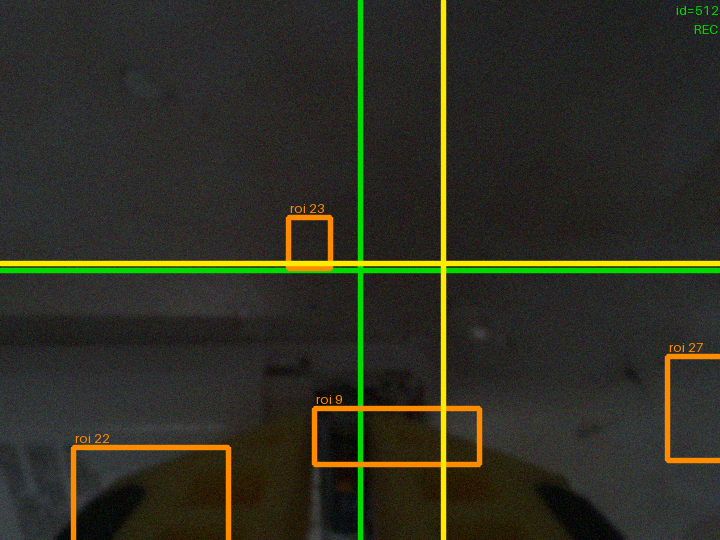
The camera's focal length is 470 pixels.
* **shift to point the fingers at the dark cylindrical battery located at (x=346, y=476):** 0.1 cm to the right / 1.0 cm down
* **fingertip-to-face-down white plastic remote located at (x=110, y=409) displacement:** 4.8 cm to the left / 0.2 cm up / 0.5 cm forward
